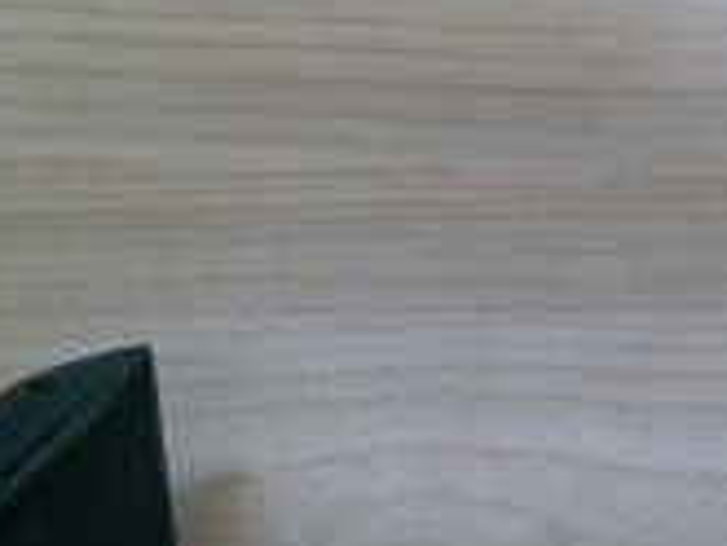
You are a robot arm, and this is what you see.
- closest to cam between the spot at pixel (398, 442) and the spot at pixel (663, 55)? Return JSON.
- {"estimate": "spot at pixel (398, 442)"}
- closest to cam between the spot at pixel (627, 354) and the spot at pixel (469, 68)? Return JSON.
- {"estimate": "spot at pixel (627, 354)"}
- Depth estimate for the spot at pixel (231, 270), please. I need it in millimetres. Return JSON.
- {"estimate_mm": 117}
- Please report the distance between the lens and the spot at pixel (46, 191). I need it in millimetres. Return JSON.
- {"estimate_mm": 127}
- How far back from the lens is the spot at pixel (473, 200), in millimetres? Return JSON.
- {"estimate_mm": 116}
